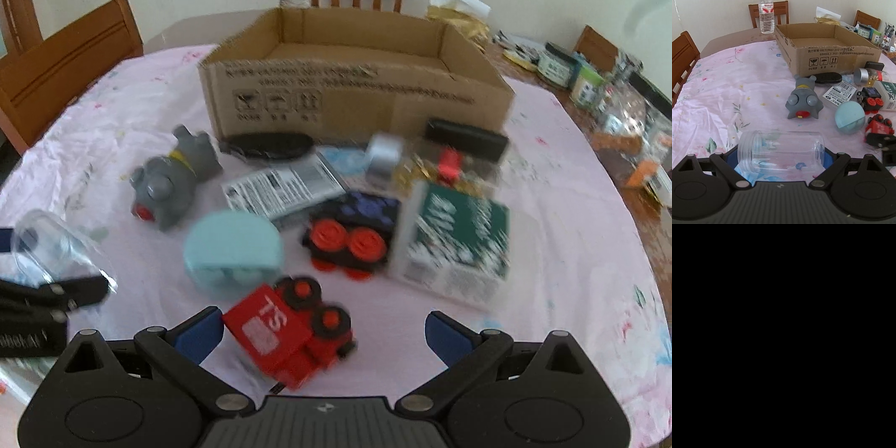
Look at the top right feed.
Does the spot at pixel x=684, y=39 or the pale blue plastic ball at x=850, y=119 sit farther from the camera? spot at pixel x=684, y=39
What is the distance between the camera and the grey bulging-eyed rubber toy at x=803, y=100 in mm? 188
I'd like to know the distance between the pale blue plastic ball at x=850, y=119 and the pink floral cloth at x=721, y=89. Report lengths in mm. 257
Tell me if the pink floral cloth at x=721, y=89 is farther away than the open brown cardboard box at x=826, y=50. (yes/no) Yes
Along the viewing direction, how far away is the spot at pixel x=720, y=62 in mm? 344
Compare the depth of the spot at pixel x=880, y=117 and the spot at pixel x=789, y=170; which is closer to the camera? spot at pixel x=789, y=170
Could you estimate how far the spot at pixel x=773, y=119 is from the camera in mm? 205
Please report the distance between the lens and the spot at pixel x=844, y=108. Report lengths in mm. 183
